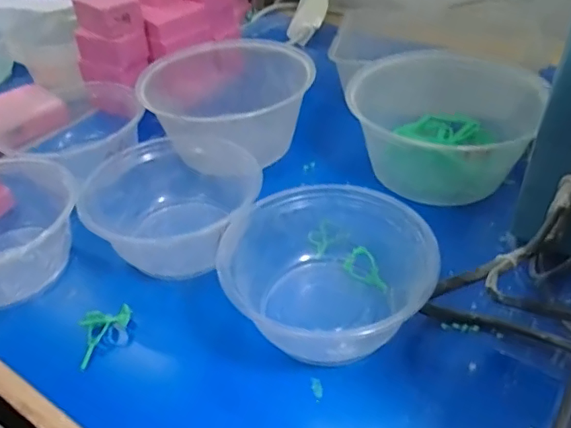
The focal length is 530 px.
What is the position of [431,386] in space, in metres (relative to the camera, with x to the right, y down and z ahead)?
(0.090, 0.106, 0.326)

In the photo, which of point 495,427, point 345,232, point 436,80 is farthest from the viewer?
point 436,80

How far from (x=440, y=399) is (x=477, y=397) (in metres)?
0.022

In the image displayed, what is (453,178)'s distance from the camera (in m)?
0.422

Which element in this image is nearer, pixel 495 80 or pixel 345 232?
pixel 345 232

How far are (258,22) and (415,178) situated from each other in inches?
18.27

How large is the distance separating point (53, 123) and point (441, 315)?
0.477m

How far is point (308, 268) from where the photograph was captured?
0.395 meters

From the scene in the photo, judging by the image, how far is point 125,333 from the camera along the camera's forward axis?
1.231ft

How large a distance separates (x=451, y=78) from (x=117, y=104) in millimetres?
339

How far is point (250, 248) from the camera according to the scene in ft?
1.230

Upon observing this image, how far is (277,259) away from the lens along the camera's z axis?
0.390 m

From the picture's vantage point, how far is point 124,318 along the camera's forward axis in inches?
14.65

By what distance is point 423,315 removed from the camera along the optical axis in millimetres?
364

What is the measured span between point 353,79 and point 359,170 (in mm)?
86

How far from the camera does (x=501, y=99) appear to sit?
0.531 m

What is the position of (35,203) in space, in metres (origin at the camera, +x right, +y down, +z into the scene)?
(-0.215, -0.009, 0.452)

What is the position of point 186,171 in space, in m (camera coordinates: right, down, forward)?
(-0.090, -0.039, 0.480)

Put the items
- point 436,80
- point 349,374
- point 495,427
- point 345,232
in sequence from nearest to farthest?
1. point 495,427
2. point 349,374
3. point 345,232
4. point 436,80

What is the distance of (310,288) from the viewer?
381mm

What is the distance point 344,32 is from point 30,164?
360mm

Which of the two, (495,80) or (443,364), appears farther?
(495,80)

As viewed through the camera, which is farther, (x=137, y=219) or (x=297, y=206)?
(x=137, y=219)
